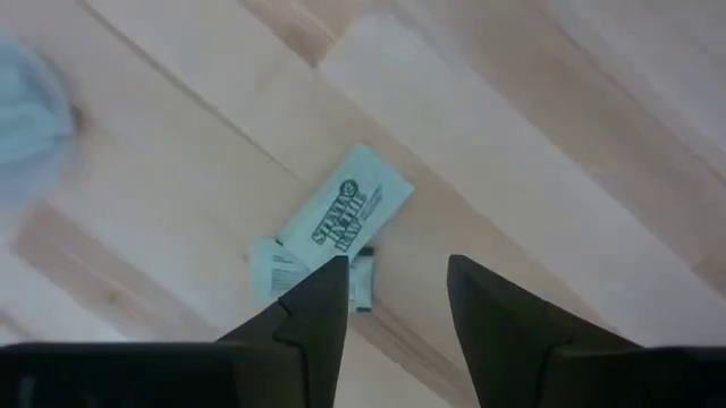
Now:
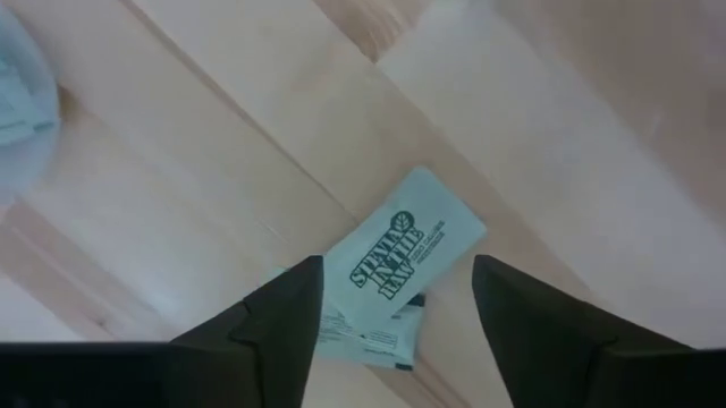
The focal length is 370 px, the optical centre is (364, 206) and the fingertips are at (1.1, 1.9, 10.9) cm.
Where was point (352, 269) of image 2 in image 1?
[313, 230]
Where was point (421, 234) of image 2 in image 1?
[364, 197]
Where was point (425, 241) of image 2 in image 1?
[368, 203]
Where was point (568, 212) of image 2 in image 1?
[477, 169]
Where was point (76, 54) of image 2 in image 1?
[85, 79]
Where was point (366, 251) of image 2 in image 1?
[323, 214]
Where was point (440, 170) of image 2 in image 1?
[374, 145]
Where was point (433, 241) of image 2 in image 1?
[375, 202]
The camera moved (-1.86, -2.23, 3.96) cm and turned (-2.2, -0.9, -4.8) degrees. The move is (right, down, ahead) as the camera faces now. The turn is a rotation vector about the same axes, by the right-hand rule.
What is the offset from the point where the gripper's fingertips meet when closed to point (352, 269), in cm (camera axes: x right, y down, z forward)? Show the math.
Match in image 1: (313, 230)
Lens distortion: small
Corrected for the turn = (313, 230) rotated by (2.2, 0.9, 4.8) degrees = (318, 212)
Parallax in y = 212 - 269 = -57 px
Pixels from centre = 212 - 206 = 6 px
Depth = (focal length * move down - pixels from centre * move ahead) / parallax = (370 * (-2.23) - 6 * 3.96) / (-57) = (-825.1 - 23.76) / (-57) = -848.86 / (-57) = 14.9 cm
Right of the camera = (x - centre x) * depth / focal length = (352 - 364) * 14.9 / 370 = -0.5 cm
Down from the camera = (y - centre y) * depth / focal length = (269 - 206) * 14.9 / 370 = 2.5 cm
Offset = (right, down, depth) - fingertips = (-0.5, 2.5, 14.9) - (1.1, 1.9, 10.9) = (-1.6, 0.6, 4.0) cm
If I closed now, would that point be between the fingertips? no
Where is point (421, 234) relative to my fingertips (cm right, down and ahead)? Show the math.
Match in image 1: (364, 197)
Lens distortion: small
Corrected for the turn = (364, 197) rotated by (2.2, 0.9, 4.8) degrees = (371, 183)
Parallax in y = 183 - 234 = -51 px
Pixels from centre = 183 - 206 = -23 px
Depth = (focal length * move down - pixels from centre * move ahead) / parallax = (370 * (-2.23) - (-23) * 3.96) / (-51) = (-825.1 - (-91.08)) / (-51) = -734.02 / (-51) = 14.4 cm
Right of the camera = (x - centre x) * depth / focal length = (421 - 364) * 14.4 / 370 = 2.2 cm
Down from the camera = (y - centre y) * depth / focal length = (234 - 206) * 14.4 / 370 = 1.1 cm
Offset = (right, down, depth) - fingertips = (2.2, 1.1, 14.4) - (1.1, 1.9, 10.9) = (1.1, -0.8, 3.5) cm
If I closed now, would that point be between the fingertips? no
